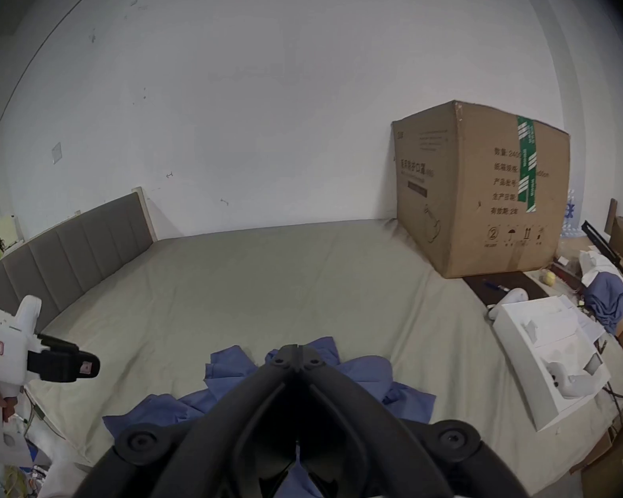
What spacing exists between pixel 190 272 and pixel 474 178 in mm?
985

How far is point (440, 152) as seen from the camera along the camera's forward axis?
0.552 meters

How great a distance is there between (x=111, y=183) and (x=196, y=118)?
0.852 meters

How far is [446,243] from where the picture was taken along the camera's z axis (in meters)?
0.586

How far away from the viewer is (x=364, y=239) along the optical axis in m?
0.912

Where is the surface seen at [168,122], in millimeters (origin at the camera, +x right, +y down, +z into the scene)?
(-807, -743, 991)

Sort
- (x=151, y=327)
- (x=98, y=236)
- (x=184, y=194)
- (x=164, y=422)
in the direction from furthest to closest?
(x=184, y=194), (x=98, y=236), (x=151, y=327), (x=164, y=422)

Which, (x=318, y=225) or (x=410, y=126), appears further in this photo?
(x=318, y=225)

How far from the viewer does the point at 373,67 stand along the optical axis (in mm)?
846

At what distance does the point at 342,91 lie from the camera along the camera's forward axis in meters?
0.916

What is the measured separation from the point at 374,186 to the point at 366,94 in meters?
0.471

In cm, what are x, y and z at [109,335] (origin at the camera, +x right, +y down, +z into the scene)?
(-59.0, 25.6, 45.2)

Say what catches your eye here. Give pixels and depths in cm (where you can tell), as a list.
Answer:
- shirt (228,368): 35.8 cm
- white foam tray (549,356)

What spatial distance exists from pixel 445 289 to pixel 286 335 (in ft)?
1.449

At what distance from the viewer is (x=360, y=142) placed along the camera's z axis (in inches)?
40.09

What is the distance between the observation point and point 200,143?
1.049m

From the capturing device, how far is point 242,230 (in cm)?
119.6

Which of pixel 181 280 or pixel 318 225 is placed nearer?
pixel 181 280
